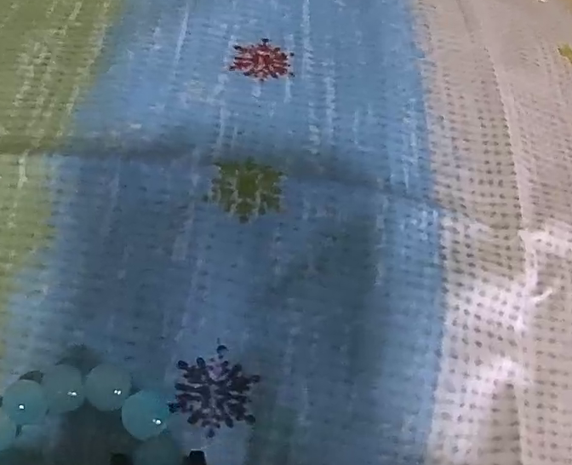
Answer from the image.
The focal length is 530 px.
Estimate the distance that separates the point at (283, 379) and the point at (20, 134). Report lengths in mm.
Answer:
114 millimetres.
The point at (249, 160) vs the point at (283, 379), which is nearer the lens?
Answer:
The point at (283, 379).
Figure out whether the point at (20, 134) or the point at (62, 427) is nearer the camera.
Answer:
The point at (62, 427).
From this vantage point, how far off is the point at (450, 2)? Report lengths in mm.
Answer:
221 millimetres.
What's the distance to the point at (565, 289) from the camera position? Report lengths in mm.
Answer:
155 millimetres.
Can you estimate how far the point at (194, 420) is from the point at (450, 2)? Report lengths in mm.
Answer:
212 millimetres.
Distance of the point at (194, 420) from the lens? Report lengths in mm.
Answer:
119 millimetres.
